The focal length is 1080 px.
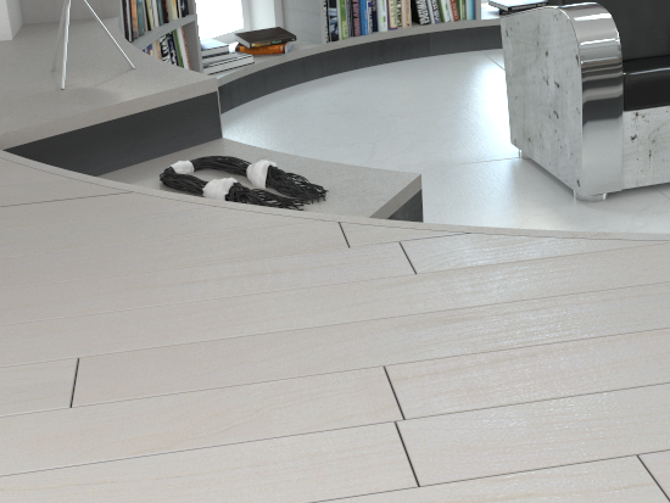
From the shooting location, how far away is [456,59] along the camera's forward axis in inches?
228

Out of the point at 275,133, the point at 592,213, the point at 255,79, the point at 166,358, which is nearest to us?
the point at 166,358

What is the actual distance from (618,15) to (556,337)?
9.38 ft

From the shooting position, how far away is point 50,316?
162cm

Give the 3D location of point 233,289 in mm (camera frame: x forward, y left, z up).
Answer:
(1666, 156, -57)

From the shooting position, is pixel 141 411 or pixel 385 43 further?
pixel 385 43

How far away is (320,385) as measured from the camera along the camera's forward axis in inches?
54.6

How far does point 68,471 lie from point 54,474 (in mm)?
16

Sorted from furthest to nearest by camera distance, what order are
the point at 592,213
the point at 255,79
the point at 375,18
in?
the point at 375,18 > the point at 255,79 > the point at 592,213

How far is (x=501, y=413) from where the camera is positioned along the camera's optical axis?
4.27 feet

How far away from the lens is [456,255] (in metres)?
1.73

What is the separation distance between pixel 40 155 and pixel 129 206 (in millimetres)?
695

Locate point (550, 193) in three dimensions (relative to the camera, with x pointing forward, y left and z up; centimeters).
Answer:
(386, -77, 21)

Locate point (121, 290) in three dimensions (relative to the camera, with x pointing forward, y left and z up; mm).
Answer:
(1689, 332, -60)

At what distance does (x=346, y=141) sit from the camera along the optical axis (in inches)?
180

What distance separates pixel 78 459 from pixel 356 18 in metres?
4.62

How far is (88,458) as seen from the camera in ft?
4.18

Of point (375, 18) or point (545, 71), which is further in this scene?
point (375, 18)

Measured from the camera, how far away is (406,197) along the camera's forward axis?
2.54m

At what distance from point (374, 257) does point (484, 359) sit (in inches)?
14.6

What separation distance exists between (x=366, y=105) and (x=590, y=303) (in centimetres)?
361

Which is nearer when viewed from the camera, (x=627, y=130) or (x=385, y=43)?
(x=627, y=130)

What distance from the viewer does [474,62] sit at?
224 inches
